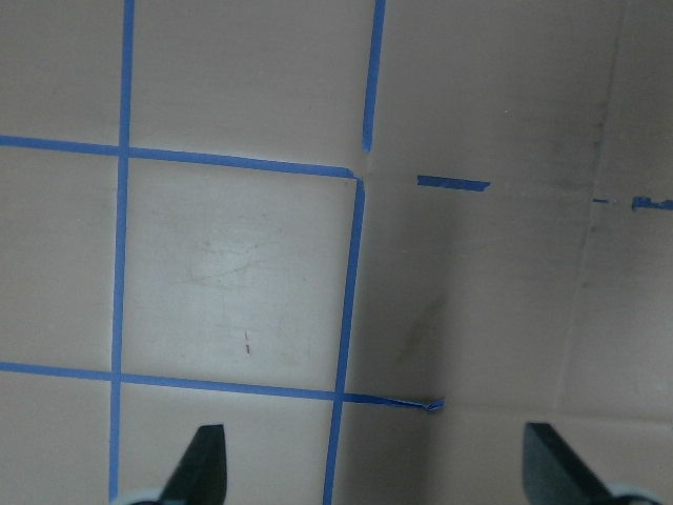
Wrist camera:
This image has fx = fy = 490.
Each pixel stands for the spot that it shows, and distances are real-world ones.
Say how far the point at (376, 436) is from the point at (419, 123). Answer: ~33.6 centimetres.
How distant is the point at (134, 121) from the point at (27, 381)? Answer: ~30.2 centimetres.
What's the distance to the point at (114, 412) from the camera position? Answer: ~52.8 centimetres.
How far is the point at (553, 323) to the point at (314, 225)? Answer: ~27.3 centimetres.
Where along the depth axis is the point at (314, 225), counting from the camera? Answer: ~49.8 centimetres.
